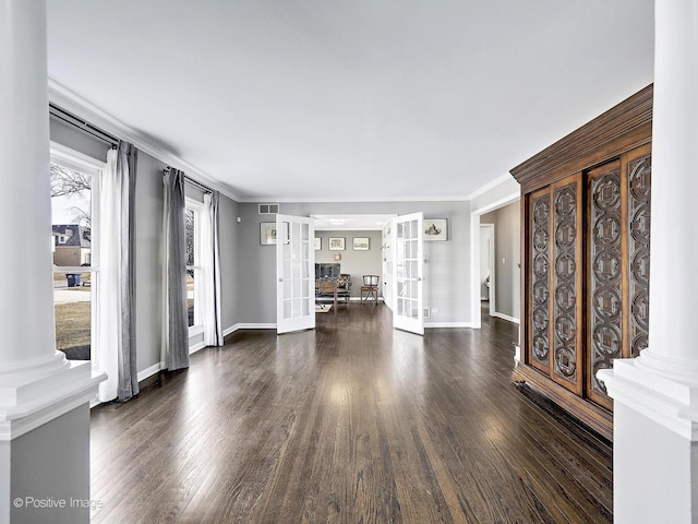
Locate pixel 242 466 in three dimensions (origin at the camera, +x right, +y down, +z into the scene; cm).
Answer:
(-61, 117, 196)

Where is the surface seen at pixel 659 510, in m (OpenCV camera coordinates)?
(0.96, 0.77, 1.06)

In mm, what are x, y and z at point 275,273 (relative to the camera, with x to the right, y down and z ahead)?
(-1323, 206, 6191)

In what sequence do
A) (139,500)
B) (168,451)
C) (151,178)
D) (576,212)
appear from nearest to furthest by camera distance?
(139,500)
(168,451)
(576,212)
(151,178)

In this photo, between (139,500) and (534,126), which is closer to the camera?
(139,500)

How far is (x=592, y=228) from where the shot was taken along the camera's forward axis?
2426 mm

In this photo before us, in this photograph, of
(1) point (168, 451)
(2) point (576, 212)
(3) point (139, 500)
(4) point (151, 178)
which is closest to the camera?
(3) point (139, 500)

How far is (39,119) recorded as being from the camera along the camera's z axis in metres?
1.14

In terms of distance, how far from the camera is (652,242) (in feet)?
3.71

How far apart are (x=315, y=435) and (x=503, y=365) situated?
254cm

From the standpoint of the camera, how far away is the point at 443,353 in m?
4.45

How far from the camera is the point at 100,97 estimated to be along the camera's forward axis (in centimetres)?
250

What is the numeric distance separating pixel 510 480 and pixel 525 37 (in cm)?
235

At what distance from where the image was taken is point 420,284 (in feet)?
18.2

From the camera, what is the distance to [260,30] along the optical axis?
1.76m

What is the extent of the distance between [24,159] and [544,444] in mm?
2919

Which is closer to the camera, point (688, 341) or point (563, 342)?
point (688, 341)

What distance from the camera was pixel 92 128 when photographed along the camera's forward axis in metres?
2.73

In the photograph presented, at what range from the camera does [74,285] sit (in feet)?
9.13

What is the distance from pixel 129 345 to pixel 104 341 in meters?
0.19

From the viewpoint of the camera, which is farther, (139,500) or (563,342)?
(563,342)

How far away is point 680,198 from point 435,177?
3.90 m

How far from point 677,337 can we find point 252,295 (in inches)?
230
